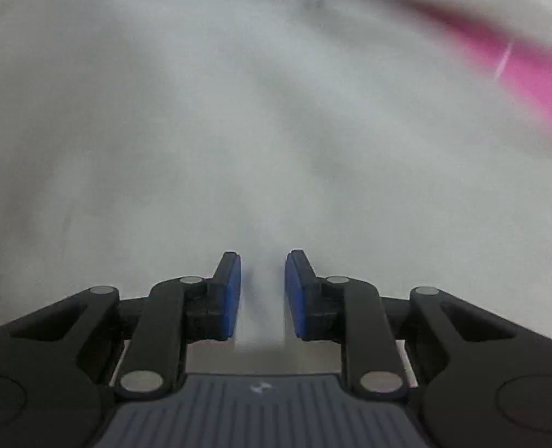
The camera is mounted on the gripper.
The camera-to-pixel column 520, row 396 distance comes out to 5.4cm.
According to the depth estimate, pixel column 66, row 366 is 6.1cm from the camera.
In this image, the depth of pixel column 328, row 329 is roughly 10.0cm.
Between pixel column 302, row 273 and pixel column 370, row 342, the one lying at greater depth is pixel column 302, row 273.
